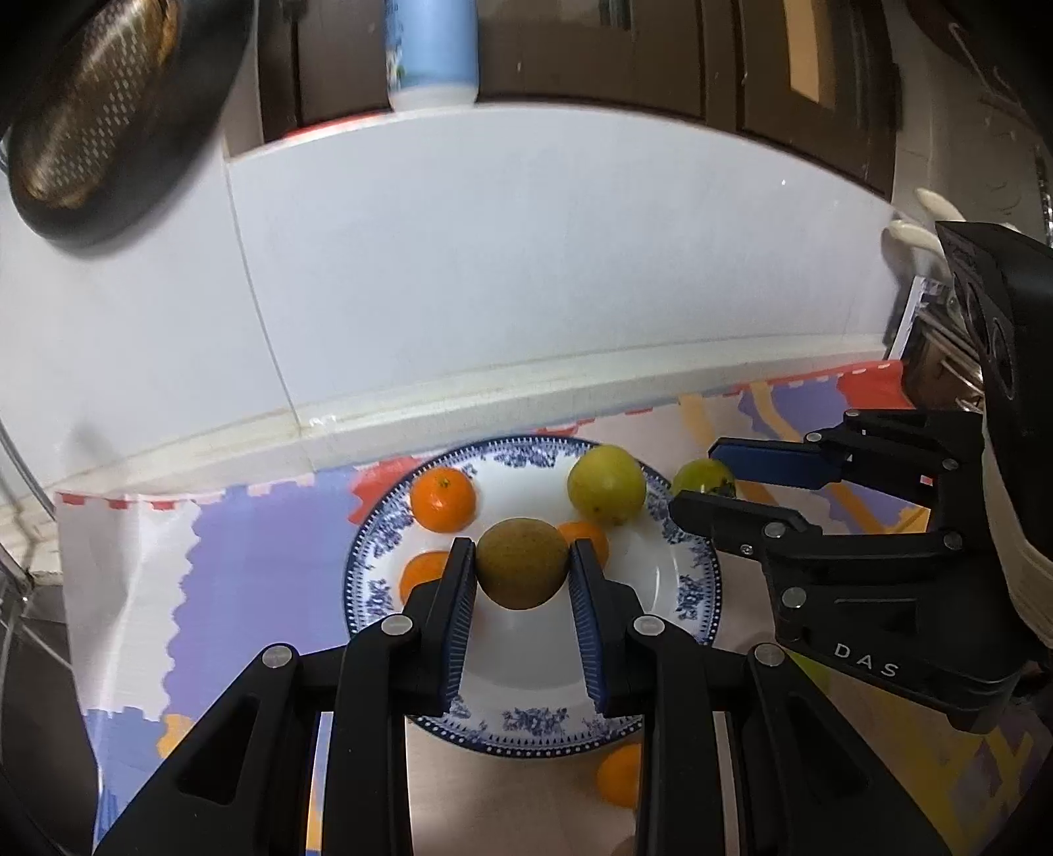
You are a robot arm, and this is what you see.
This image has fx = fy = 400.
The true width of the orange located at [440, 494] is 4.0 centimetres.
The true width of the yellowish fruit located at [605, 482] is 4.7 centimetres.
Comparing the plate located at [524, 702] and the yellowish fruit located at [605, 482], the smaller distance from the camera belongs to the plate.
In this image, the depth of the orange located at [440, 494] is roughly 23.3 centimetres.
